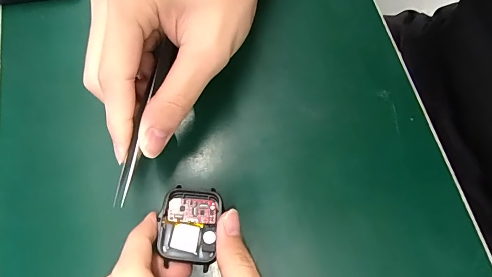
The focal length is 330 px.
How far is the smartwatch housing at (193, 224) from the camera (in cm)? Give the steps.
Endpoints: (204, 190), (204, 271)
True size ≈ 5.1 cm
Size in the image = 271 − 190 = 81 px
Distance = focal length × true size ÷ size in the image = 330 × 5.1 ÷ 81 = 20.8 cm
